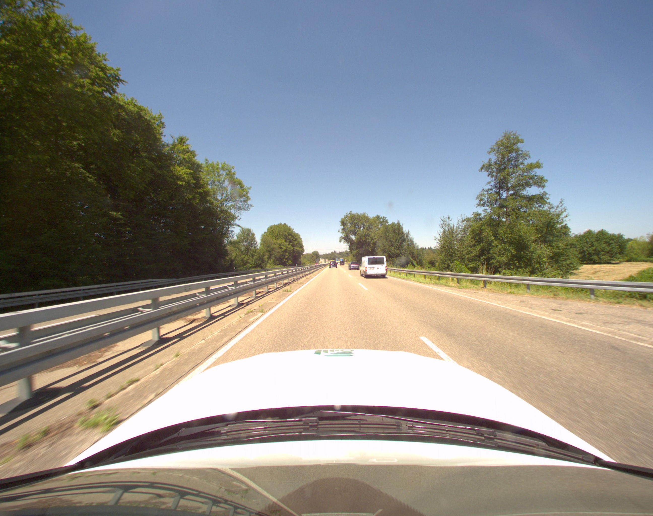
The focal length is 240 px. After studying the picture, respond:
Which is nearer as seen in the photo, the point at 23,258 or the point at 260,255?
the point at 23,258

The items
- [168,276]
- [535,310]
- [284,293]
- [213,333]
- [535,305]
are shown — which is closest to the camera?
[213,333]

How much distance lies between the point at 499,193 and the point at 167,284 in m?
37.5

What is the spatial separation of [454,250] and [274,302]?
21.4 m

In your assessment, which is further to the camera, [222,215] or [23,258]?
[222,215]

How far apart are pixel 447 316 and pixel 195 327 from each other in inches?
262

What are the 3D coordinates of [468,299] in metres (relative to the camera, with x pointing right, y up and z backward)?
(5.32, -1.64, -9.45)

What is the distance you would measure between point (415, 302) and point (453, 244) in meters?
19.2

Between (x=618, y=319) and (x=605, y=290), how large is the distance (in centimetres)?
543

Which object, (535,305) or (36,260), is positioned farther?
(36,260)

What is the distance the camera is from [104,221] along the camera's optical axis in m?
17.9

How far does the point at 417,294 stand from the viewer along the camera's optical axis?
1096 centimetres

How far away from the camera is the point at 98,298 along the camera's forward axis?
16848 mm

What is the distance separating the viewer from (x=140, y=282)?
19.4m

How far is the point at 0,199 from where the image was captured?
11219 mm

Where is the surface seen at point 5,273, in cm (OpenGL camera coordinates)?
(-1554, -79, -1167)

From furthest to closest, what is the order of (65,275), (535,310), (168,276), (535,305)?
(168,276) > (65,275) > (535,305) > (535,310)

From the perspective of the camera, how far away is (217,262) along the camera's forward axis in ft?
108

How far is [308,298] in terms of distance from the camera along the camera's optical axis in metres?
10.4

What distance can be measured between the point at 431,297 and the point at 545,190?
26.9 meters

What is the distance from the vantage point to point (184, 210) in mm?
24290

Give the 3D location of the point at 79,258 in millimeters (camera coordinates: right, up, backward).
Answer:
(-14409, -112, -13987)

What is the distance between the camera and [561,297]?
9269mm
